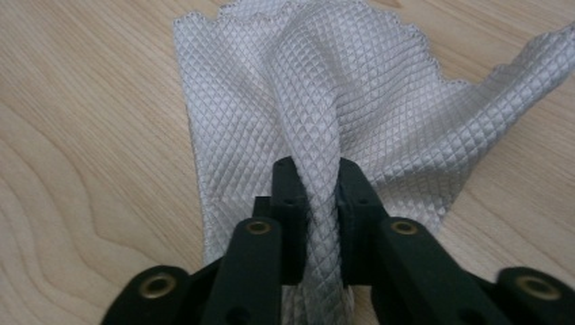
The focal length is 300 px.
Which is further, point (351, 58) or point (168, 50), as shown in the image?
point (168, 50)

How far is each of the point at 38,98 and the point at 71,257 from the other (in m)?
0.078

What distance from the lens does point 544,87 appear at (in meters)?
0.083

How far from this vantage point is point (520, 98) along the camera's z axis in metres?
0.083

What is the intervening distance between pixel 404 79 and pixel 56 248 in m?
0.147

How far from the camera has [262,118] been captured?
0.337 feet

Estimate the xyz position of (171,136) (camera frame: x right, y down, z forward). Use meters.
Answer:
(-0.049, -0.011, 0.126)

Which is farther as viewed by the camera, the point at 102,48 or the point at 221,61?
the point at 102,48

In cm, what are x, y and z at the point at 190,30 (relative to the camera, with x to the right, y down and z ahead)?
(-4.0, -5.5, 12.1)

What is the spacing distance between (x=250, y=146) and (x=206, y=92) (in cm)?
2.7

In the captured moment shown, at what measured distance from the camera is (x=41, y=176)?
126 mm

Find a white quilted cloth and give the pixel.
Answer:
[299, 87]

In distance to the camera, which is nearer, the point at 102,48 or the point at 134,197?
the point at 134,197

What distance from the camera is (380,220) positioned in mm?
72

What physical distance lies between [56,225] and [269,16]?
4.86 inches

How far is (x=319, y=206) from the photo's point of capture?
0.083 metres

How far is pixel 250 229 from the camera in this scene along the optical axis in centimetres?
6.9

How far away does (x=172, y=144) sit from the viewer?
124mm
